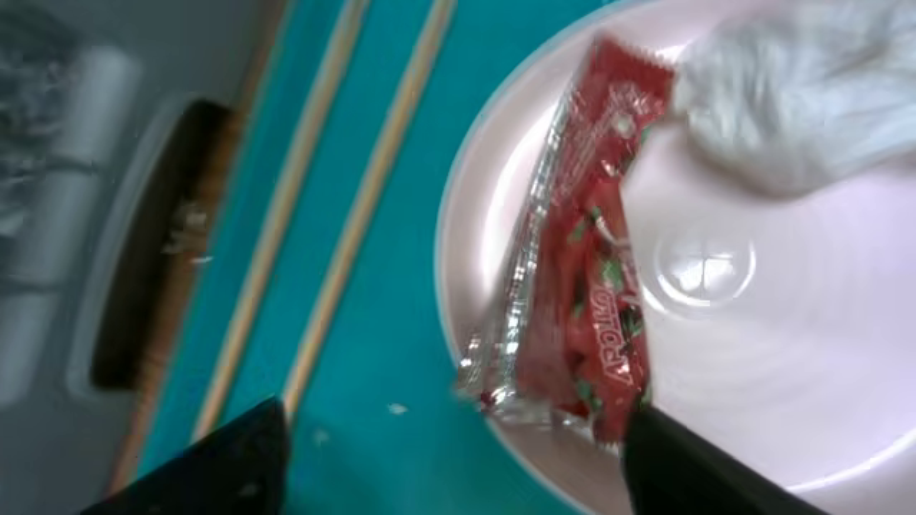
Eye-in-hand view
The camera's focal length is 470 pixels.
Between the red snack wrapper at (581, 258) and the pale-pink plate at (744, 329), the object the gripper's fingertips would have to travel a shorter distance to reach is the red snack wrapper.
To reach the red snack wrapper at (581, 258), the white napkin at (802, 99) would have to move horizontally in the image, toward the left.
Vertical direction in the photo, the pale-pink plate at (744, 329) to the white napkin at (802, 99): up.
